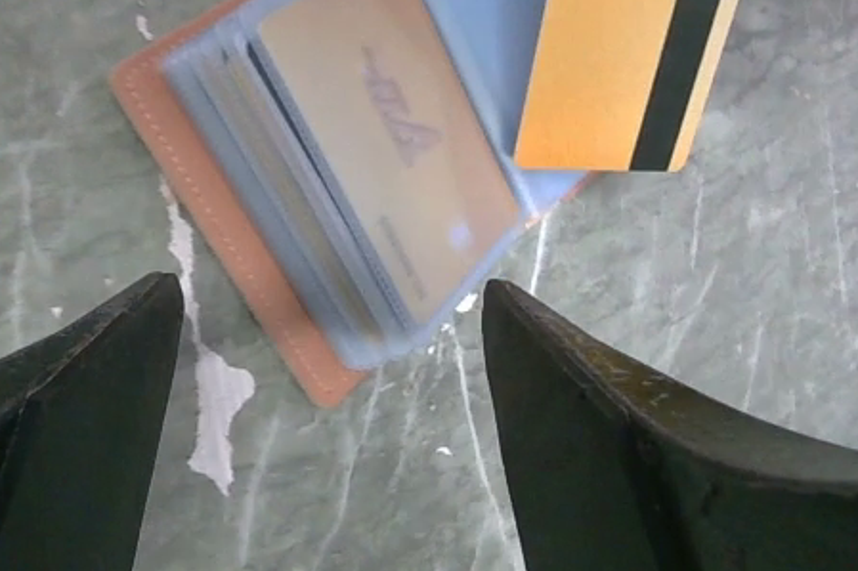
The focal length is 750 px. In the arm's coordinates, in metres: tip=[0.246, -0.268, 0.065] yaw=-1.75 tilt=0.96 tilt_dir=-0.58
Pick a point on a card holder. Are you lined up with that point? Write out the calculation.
Card holder: at (344, 302)
Spot straight below the gripper: (251, 272)
Error right in the picture ≈ 0.020 m
Error up in the picture ≈ -0.008 m
Picture right, in the arm's axes = (cos(yaw), sin(yaw)) = (cos(-1.75), sin(-1.75)) = (-0.178, -0.984)
Picture up, in the arm's axes = (-sin(yaw), cos(yaw)) = (0.984, -0.178)
Move = error right × picture right + error up × picture up = 0.020 × (-0.178, -0.984) + (-0.008) × (0.984, -0.178) = (-0.011, -0.018) m
Goal = tip + move = (0.246, -0.268) + (-0.011, -0.018) = (0.235, -0.286) m
Distance to move = √((-0.011)² + (-0.018)²) = 0.021 m
Lined up (within 0.02 m)? 0.021 ≥ 0.02, so no
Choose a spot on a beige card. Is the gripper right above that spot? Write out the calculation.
Beige card: at (358, 52)
Spot straight below the gripper: (251, 272)
Error right in the picture ≈ 0.021 m
Error up in the picture ≈ 0.056 m
Picture right, in the arm's axes = (cos(yaw), sin(yaw)) = (cos(-1.75), sin(-1.75)) = (-0.178, -0.984)
Picture up, in the arm's axes = (-sin(yaw), cos(yaw)) = (0.984, -0.178)
Move = error right × picture right + error up × picture up = 0.021 × (-0.178, -0.984) + 0.056 × (0.984, -0.178) = (0.051, -0.031) m
Goal = tip + move = (0.246, -0.268) + (0.051, -0.031) = (0.297, -0.299) m
Distance to move = √(0.051² + (-0.031)²) = 0.060 m
Lined up (within 0.02 m)? 0.060 ≥ 0.02, so no
